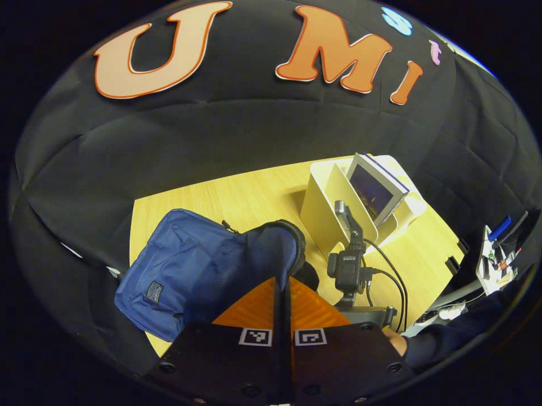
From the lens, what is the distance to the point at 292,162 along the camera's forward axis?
68.8 cm

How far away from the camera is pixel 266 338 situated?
59 millimetres

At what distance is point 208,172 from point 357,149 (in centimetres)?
65.0

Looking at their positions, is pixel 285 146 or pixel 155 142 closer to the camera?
pixel 155 142

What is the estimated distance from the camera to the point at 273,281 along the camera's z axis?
0.127 metres

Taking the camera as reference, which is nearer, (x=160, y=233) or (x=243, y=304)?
(x=243, y=304)

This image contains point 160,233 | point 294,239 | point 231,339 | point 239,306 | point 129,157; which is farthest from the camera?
point 129,157

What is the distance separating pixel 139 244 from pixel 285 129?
0.610 m

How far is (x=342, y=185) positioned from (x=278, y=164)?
30.8 cm

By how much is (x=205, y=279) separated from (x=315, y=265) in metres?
0.275

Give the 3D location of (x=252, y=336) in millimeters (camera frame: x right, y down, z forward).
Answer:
(-9, 68, 60)

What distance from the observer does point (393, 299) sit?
35.1cm

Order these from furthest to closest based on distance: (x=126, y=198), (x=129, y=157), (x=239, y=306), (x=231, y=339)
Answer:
(x=126, y=198) > (x=129, y=157) > (x=239, y=306) > (x=231, y=339)

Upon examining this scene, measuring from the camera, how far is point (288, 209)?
557mm

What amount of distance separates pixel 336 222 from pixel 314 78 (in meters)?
0.431

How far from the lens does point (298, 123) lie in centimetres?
52.1

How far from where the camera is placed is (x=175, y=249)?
0.330 m

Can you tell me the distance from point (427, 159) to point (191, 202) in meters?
1.471

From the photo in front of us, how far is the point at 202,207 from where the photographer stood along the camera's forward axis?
547 millimetres

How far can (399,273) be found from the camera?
0.403m

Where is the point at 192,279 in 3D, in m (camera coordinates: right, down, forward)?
(-0.157, 0.171, 0.302)

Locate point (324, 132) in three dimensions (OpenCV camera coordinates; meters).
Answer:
(0.192, -0.292, 0.587)

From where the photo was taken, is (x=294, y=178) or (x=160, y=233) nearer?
(x=160, y=233)
